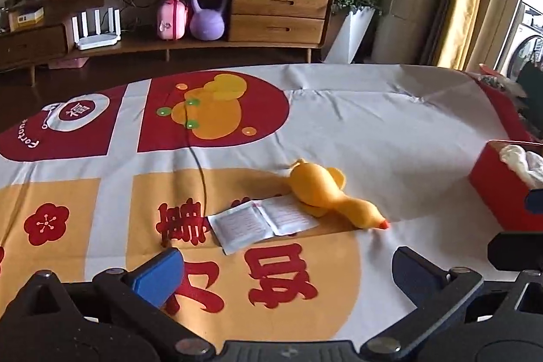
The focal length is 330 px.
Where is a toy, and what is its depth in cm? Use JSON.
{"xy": [317, 185], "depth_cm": 30.9}
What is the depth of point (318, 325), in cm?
23.0
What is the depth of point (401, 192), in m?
0.36
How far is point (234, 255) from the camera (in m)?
0.27
